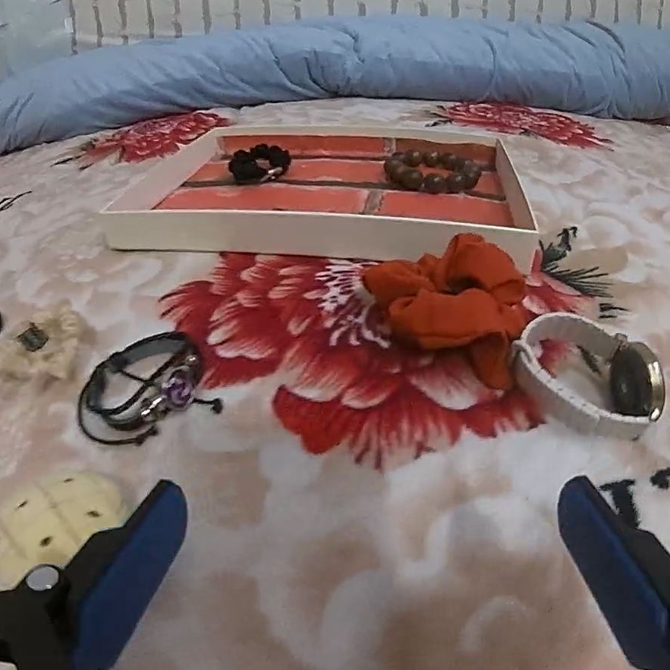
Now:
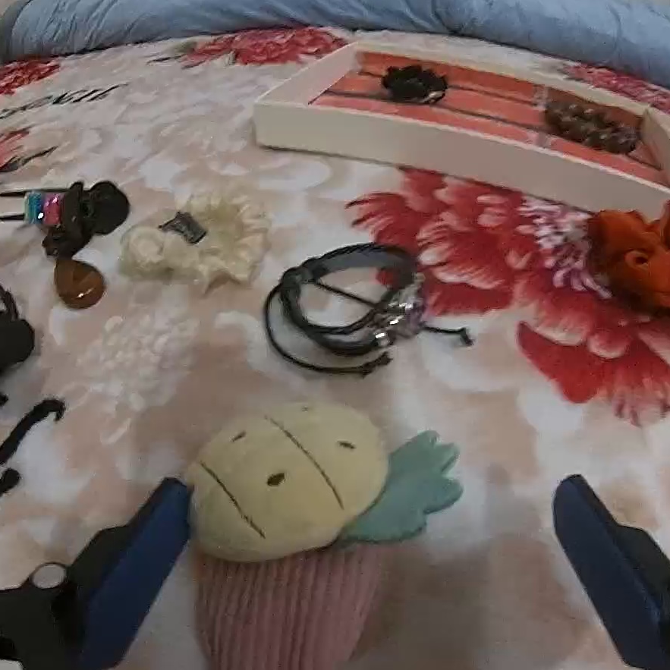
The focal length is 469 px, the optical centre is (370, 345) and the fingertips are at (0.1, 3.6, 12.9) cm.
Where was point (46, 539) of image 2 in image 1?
out of view
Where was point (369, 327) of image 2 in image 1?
[137, 406]
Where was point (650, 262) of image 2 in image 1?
[410, 307]
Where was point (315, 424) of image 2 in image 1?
[74, 495]
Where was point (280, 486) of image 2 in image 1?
[48, 547]
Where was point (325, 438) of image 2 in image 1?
[79, 508]
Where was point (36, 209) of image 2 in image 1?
out of view
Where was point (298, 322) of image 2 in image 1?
[95, 407]
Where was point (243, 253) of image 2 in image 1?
[60, 357]
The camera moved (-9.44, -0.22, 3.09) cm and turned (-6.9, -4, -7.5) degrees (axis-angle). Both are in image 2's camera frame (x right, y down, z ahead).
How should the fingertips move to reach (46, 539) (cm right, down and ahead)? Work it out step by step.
Match in image 1: out of view, so can't triangulate
Depth ≈ 11.8 cm
Right of the camera ≈ -10.7 cm
Down from the camera ≈ 6.5 cm
Offset = (right, down, depth) − fingertips = (-10.7, 6.5, 11.8) − (0.1, 3.6, 12.9) = (-10.8, 2.9, -1.1) cm
Between the fingers? no
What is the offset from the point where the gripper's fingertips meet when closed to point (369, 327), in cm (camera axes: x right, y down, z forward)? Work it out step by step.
Match in image 1: (137, 406)
Lens distortion: too large to triangulate
Depth ≈ 17.6 cm
Right of the camera = (x − centre x) × depth / focal length = (369 − 370) × 17.6 / 469 = 0.0 cm
Down from the camera = (y − centre y) × depth / focal length = (327 − 345) × 17.6 / 469 = -0.7 cm
Offset = (right, down, depth) − fingertips = (0.0, -0.7, 17.6) − (0.1, 3.6, 12.9) = (-0.1, -4.3, 4.7) cm
Between the fingers? no
